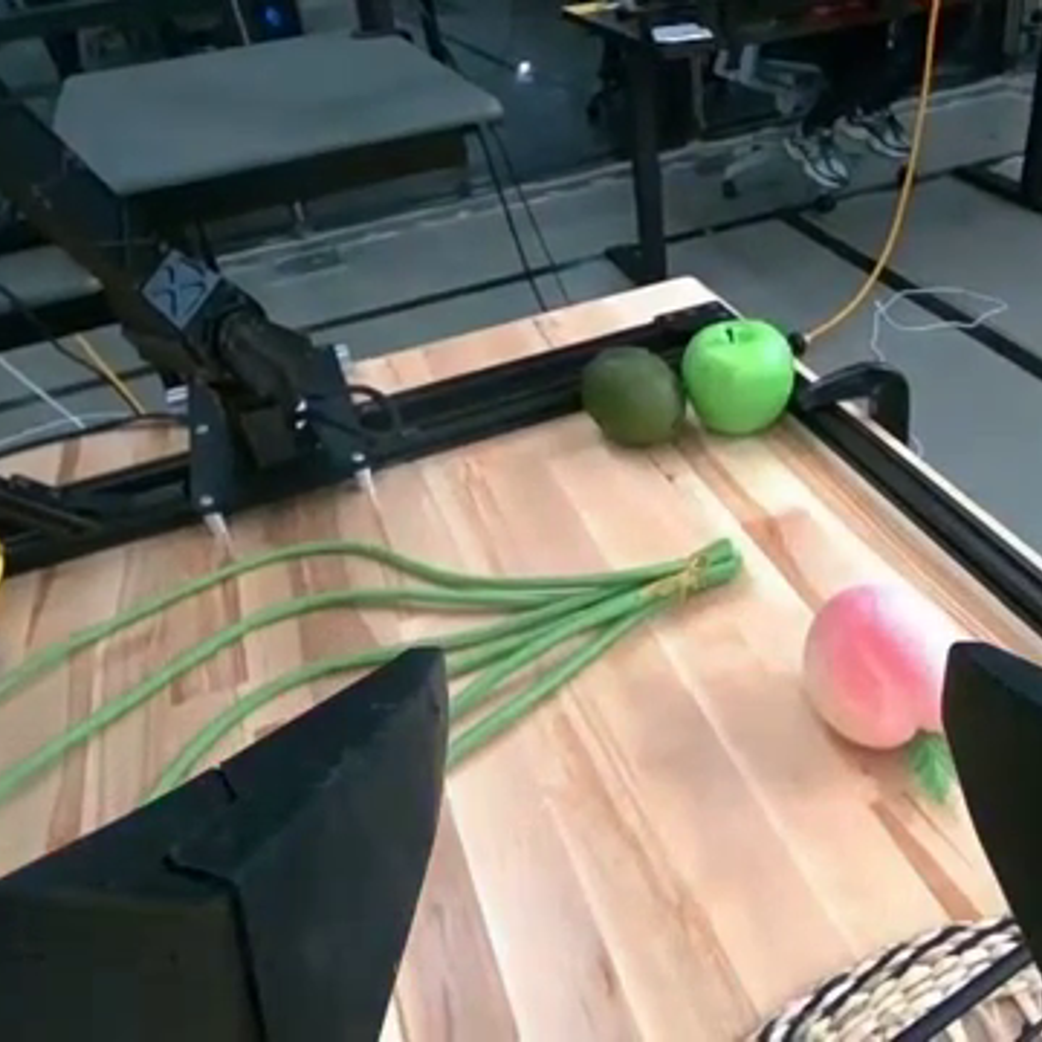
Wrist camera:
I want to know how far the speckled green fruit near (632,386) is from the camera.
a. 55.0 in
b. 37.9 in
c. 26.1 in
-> c. 26.1 in
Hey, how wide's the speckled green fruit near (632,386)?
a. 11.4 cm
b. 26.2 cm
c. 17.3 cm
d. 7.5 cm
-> d. 7.5 cm
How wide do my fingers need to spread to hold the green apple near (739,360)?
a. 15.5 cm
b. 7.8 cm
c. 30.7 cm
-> b. 7.8 cm
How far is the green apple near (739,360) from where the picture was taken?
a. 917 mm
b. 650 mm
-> b. 650 mm
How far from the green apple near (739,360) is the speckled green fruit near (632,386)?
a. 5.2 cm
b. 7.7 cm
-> b. 7.7 cm
